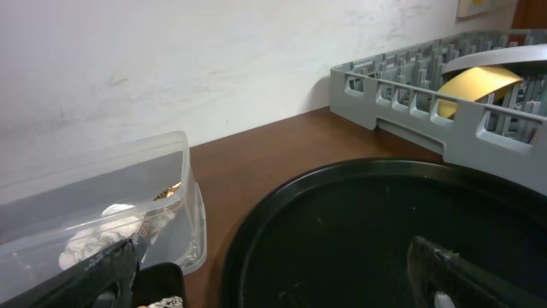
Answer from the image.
- Tell me the distance from the viewpoint to the surface at (304, 24).
A. 0.400 metres B. 0.618 metres
- B.
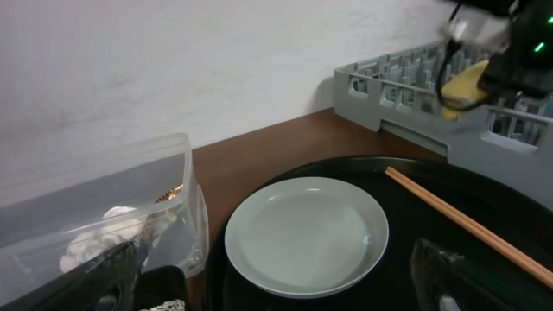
- Tell me the distance from the viewpoint to the surface at (528, 20).
A. 0.244 metres B. 0.482 metres C. 0.124 metres
- A.
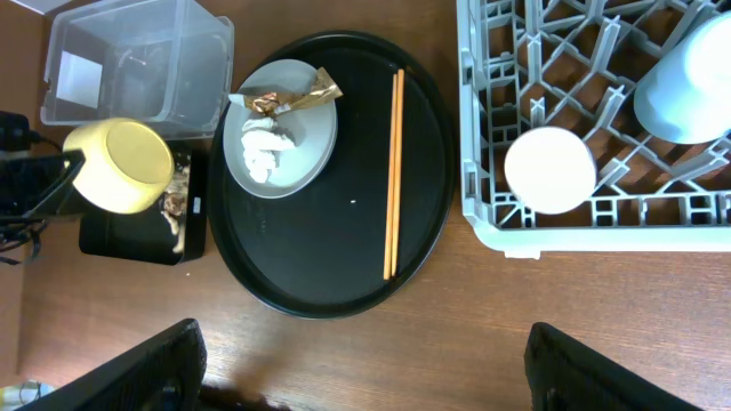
- Tell me the distance from the viewpoint to the surface at (128, 251).
A. 0.156 metres B. 0.314 metres C. 0.632 metres
- C.
